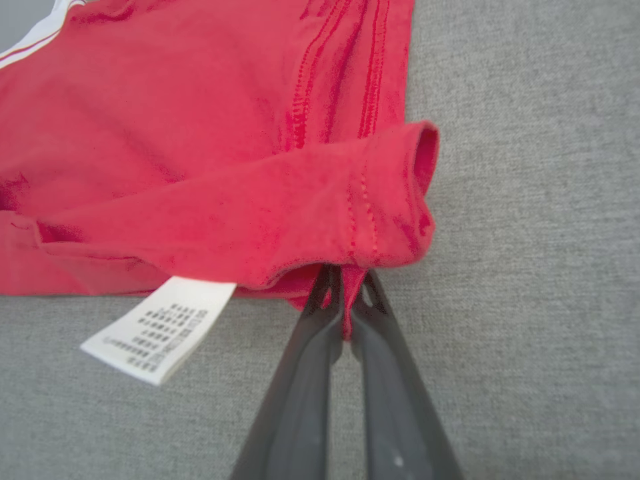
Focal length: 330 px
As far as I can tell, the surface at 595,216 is 102 millimeters from the camera.
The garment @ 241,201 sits 119 millimeters from the camera.
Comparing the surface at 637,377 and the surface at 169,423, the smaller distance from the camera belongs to the surface at 637,377.
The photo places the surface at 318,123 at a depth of 138 millimeters.
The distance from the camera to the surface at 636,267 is 95 millimeters.
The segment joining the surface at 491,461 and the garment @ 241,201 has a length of 118 millimeters.
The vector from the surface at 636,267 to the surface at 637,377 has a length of 33 millimeters.
